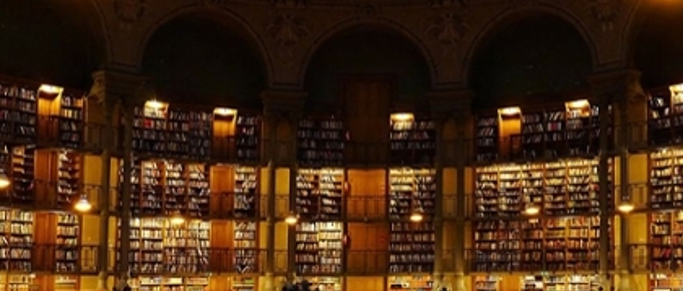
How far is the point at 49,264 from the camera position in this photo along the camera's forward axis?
25425 millimetres

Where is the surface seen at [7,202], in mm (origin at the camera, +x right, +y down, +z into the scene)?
(-6826, 1163, 24457)

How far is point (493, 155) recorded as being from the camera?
28.5 meters

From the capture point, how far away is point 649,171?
2607 centimetres

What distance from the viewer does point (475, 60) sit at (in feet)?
94.7

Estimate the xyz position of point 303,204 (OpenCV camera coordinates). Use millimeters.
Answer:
(-927, 1421, 28988)

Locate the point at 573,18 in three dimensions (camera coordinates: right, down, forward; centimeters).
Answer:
(528, -289, 2713)

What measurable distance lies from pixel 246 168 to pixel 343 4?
462cm

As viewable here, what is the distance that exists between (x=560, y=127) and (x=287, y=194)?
21.9 feet

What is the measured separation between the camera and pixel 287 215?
2801cm

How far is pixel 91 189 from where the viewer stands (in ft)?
86.0

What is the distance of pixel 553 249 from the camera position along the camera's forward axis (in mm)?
27429

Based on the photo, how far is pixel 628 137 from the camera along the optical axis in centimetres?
2623

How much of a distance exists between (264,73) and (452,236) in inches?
235

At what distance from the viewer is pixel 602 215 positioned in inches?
1035

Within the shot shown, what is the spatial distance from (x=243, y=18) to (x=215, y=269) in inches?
234

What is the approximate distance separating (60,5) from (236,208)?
6.22 m

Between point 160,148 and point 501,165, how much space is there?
316 inches
